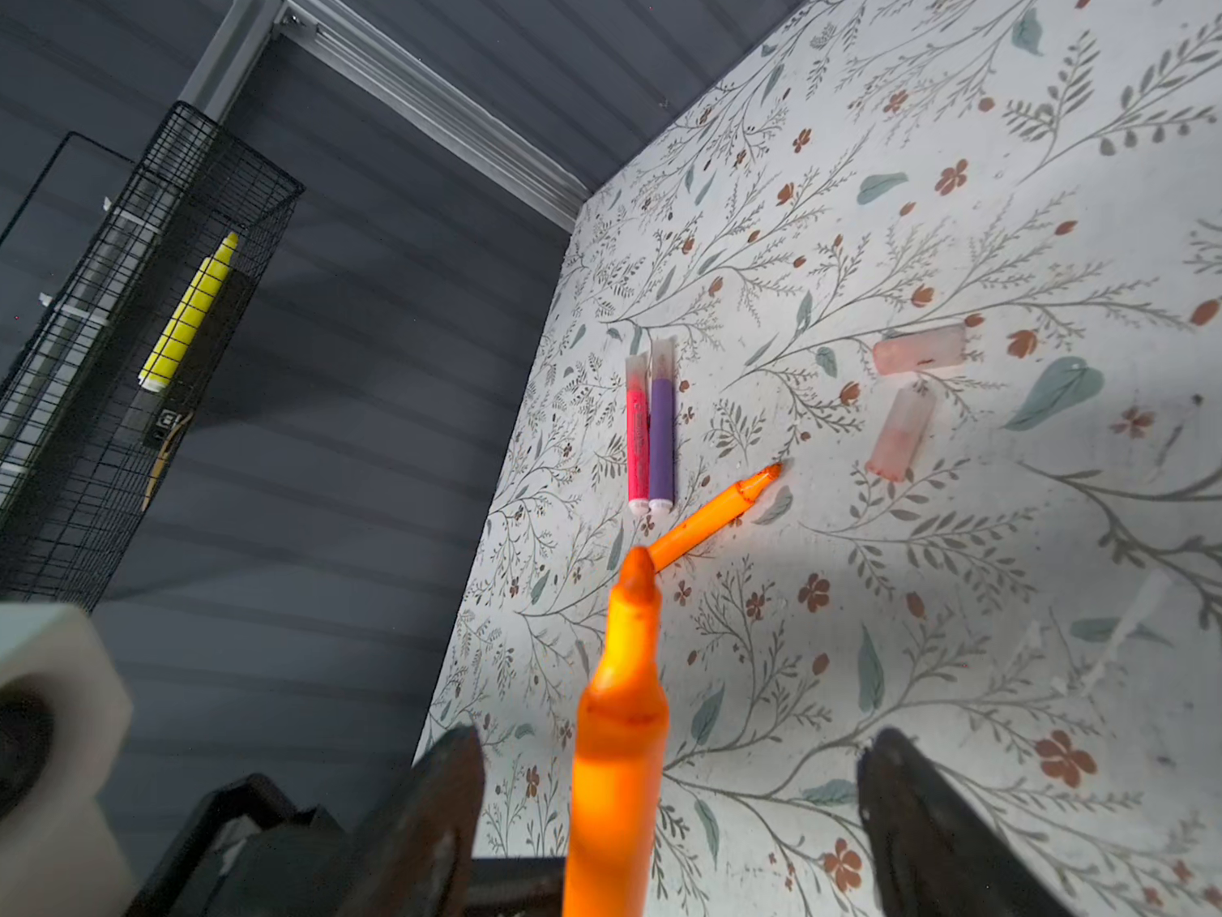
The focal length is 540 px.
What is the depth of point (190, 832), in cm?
13.2
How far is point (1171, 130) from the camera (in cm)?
19.8
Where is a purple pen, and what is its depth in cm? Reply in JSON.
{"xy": [661, 430], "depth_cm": 37.7}
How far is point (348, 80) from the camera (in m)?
0.617
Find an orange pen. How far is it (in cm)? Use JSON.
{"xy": [741, 494], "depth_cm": 29.2}
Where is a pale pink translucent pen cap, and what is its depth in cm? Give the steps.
Location: (888, 464)
Opposite edges: (883, 477), (924, 382)
Span in the image = √((924 - 883)² + (477 - 382)²) = 103 px
True span ≈ 4.4 cm
Distance from the camera = focal length · true span / span in the image = 540 · 4.4 / 103 = 23.1 cm
